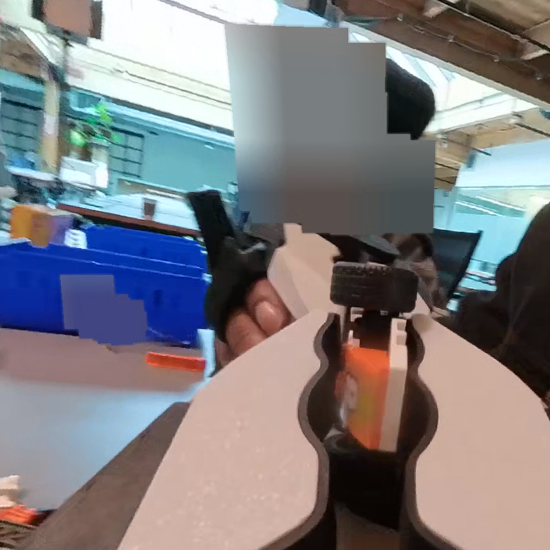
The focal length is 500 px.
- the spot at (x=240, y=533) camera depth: 6.6 centimetres
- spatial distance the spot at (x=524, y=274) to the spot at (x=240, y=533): 36.6 centimetres
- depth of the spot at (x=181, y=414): 9.3 centimetres
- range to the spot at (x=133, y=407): 50.9 centimetres
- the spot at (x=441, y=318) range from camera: 45.7 centimetres
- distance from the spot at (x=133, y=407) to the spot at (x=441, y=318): 31.1 centimetres
